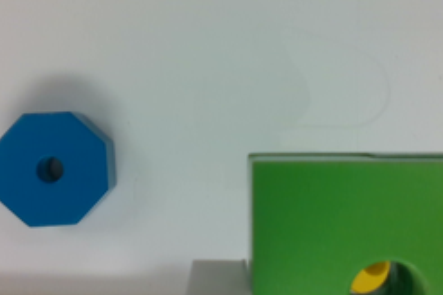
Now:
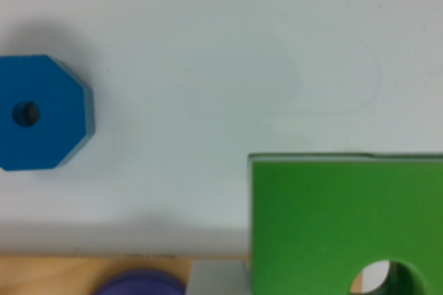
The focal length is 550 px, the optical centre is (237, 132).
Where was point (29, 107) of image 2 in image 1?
[52, 162]
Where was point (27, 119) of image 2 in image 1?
[51, 175]
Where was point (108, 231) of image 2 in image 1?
[130, 283]
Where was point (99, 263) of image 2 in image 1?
out of view
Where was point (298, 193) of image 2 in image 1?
moved
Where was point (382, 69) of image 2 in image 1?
[399, 117]
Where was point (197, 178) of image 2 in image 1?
[217, 229]
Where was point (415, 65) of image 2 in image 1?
[432, 113]
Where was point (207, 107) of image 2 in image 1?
[227, 157]
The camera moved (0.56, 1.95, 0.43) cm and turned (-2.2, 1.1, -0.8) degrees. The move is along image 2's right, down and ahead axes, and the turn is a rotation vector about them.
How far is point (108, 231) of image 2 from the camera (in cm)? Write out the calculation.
In image 1: (130, 283)
Lens distortion: small
Without the rotation = (130, 283) rotated by (2.2, -1.1, 0.8) degrees = (118, 259)
Shift in y = 259 - 231 = 28 px
Pixels from centre = 259 - 132 = 127 px
Depth = (focal length * move down - pixels from centre * move ahead) / shift = (550 * 1.95 - 127 * 0.43) / 28 = (1072.5 - 54.61) / 28 = 1017.89 / 28 = 36.4 cm
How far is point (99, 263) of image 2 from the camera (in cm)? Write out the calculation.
In image 1: out of view, so can't triangulate
Estimated depth: about 34.7 cm
